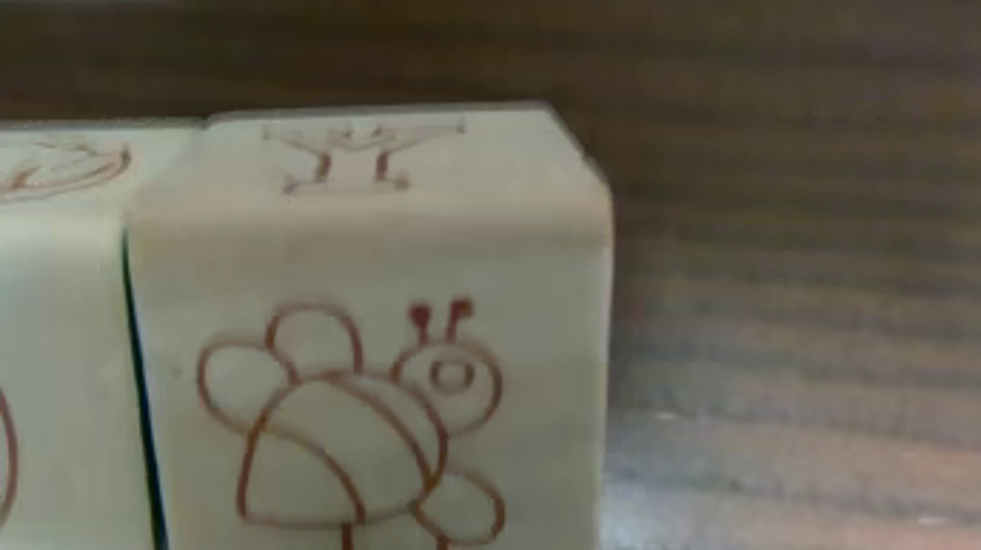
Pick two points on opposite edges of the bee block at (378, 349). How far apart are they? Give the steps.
Actual size ≈ 2.9 cm
Opposite edges: (147, 357), (606, 343)
Apparent size = √((606 − 147)² + (357 − 343)²) = 459 px
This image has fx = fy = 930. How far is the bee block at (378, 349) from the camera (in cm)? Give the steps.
Depth = focal length × actual size ÷ apparent size = 930 × 2.9 ÷ 459 = 5.9 cm
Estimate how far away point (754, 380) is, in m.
0.092
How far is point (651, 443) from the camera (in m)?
0.095
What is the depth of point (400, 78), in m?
0.084
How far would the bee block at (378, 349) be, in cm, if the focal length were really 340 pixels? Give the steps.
Depth = focal length × actual size ÷ apparent size = 340 × 2.9 ÷ 459 = 2.1 cm
